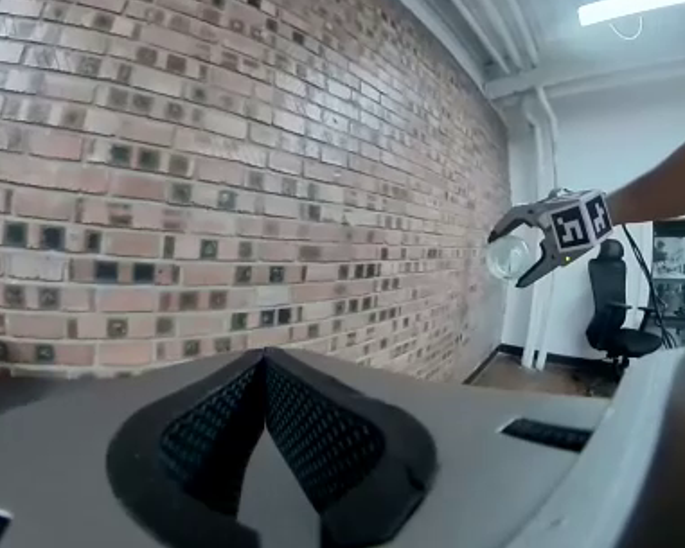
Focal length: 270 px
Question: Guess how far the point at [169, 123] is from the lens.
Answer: Roughly 17.0 inches from the viewpoint.

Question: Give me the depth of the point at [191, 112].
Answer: It's about 18.1 inches away.

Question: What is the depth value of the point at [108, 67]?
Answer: Looks like 12.0 inches.

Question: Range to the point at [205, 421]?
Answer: I'd estimate 2.8 inches.

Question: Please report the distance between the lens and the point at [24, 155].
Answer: Estimated at 9.5 inches.

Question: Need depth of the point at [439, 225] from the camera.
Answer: 54.8 inches from the camera.

